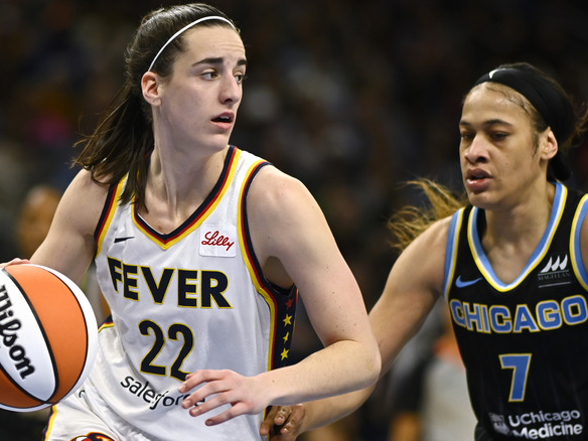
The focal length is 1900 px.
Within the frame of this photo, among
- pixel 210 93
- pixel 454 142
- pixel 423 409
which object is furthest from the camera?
pixel 454 142

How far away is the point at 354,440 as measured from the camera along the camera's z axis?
1512cm

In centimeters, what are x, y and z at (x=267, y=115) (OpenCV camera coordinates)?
(-28, -112, 2014)

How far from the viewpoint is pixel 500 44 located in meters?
22.2

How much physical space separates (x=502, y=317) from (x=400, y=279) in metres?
0.73

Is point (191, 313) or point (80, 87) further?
point (80, 87)

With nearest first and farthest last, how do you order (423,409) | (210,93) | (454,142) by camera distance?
(210,93) → (423,409) → (454,142)

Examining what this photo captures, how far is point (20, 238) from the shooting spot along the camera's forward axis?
12301 mm

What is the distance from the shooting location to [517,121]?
757 cm

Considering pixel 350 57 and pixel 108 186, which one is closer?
pixel 108 186

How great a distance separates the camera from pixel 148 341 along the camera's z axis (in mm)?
6968

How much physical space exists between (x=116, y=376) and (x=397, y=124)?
14253mm

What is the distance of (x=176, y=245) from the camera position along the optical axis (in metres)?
6.91

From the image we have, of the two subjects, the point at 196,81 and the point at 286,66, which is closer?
the point at 196,81

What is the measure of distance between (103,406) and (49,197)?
5.27m

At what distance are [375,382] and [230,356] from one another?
0.54 metres

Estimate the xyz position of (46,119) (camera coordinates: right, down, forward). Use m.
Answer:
(-2.58, -1.06, 19.79)

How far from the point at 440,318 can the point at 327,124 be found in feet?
16.6

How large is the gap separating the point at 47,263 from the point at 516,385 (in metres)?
1.92

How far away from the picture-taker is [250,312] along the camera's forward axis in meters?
6.86

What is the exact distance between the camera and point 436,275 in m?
8.10

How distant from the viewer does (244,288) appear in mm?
6812

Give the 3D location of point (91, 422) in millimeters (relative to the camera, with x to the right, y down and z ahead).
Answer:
(-743, 739, 6948)
